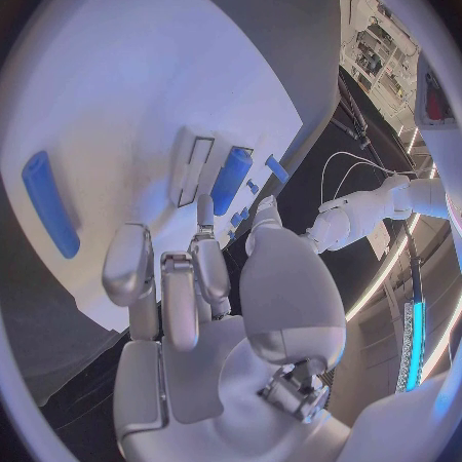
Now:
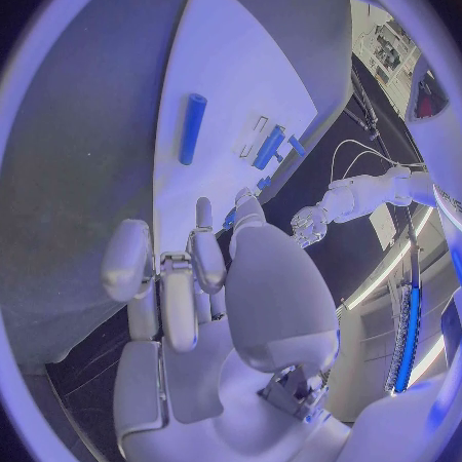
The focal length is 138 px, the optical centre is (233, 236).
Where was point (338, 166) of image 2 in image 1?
[328, 185]
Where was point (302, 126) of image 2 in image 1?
[284, 143]
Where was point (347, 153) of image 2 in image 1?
[338, 167]
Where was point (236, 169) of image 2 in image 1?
[188, 217]
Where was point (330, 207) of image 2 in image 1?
[322, 237]
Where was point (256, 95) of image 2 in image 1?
[179, 103]
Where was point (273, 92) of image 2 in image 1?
[221, 93]
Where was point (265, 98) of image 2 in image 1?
[204, 103]
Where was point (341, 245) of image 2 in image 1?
[334, 264]
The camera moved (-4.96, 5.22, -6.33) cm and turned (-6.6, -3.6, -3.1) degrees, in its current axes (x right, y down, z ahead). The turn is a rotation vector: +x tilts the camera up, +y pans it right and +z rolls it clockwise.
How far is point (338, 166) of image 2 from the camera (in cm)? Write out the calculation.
In image 1: (328, 185)
Lens distortion: too large to triangulate
Depth ≈ 60.0 cm
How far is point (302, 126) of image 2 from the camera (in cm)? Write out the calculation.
In image 1: (284, 143)
Lens distortion: too large to triangulate
Depth ≈ 27.5 cm
